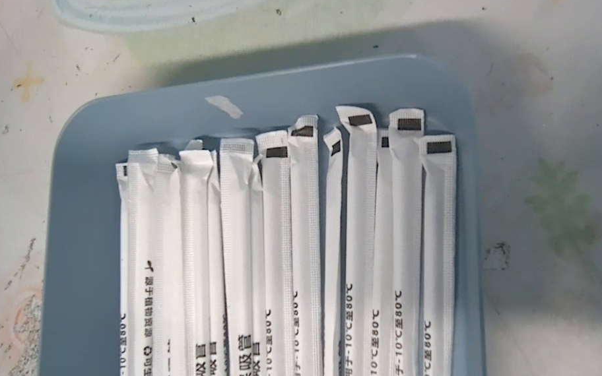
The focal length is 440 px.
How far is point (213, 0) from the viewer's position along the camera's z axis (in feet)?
0.814

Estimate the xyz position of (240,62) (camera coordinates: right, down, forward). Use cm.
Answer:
(-3.0, -6.0, 23.6)

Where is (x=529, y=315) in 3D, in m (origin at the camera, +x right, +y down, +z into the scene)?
(0.091, 0.047, 0.167)

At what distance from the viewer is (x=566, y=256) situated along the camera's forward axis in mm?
164

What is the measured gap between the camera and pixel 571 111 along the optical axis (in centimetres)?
17.0

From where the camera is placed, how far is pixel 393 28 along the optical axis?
0.205m

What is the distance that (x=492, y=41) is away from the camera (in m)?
0.186

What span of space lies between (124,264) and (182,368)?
0.057 m

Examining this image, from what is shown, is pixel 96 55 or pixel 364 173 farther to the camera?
pixel 96 55

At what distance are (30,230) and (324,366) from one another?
0.646 feet

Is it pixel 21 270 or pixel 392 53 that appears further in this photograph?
pixel 21 270

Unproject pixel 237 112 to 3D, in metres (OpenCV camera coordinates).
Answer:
(-0.028, -0.032, 0.207)

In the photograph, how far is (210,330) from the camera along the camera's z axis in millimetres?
209

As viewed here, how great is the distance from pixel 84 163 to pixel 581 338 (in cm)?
22.7

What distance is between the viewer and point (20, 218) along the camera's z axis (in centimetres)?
28.4

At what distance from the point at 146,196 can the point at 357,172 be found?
108 millimetres

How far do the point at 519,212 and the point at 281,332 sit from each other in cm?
11.1

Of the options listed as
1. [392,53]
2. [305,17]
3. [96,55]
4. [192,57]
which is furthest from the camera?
[96,55]

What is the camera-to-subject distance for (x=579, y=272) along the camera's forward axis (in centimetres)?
16.2

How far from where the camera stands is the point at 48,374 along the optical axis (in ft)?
0.666

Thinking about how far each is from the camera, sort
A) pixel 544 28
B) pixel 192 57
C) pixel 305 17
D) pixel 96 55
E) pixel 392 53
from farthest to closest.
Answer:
pixel 96 55, pixel 192 57, pixel 305 17, pixel 392 53, pixel 544 28

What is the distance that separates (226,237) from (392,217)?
79mm

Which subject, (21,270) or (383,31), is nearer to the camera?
(383,31)
